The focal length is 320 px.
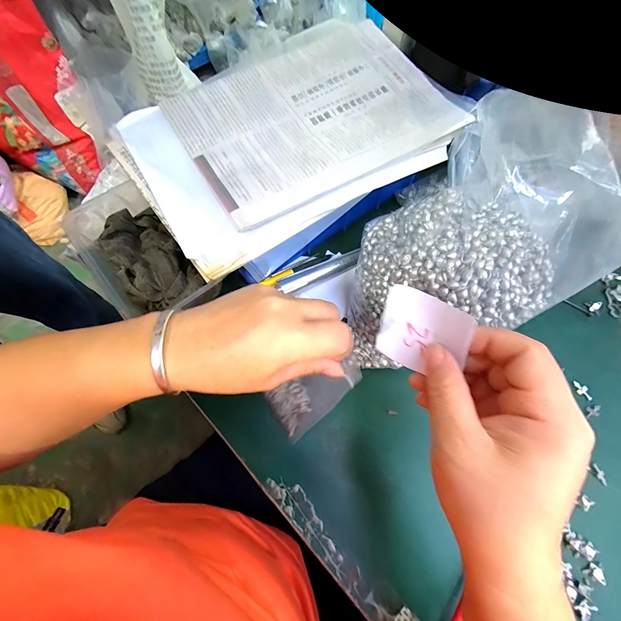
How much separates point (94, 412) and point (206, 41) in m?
1.726

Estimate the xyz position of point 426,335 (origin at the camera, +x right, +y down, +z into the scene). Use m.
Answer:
(0.071, 0.015, 0.196)

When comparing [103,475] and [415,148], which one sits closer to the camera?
[415,148]

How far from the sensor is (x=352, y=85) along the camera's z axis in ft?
1.138

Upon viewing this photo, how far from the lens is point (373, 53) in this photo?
35.9cm

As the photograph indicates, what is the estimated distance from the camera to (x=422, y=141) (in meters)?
0.316

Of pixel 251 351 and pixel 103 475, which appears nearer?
pixel 251 351

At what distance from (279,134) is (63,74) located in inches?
47.58

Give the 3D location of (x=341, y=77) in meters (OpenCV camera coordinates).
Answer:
(0.035, -0.257, 0.349)

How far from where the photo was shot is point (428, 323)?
19.2 cm

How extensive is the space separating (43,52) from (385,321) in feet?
4.485

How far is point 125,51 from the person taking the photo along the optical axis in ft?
4.099

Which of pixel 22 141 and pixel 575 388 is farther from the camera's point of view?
pixel 22 141

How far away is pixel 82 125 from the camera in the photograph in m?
1.197

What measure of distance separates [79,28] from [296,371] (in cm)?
160.2

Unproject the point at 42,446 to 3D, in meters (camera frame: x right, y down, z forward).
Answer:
(-0.180, 0.091, 0.213)

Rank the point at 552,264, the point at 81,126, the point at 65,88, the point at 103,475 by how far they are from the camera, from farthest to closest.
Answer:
the point at 81,126
the point at 65,88
the point at 103,475
the point at 552,264

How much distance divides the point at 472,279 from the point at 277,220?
0.168 metres

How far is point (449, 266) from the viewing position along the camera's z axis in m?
0.239

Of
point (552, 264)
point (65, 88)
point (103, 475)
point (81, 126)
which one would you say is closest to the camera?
point (552, 264)

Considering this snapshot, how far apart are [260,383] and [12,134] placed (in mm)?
1495

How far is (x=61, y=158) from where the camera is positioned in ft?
4.003

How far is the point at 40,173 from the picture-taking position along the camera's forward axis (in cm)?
126.4
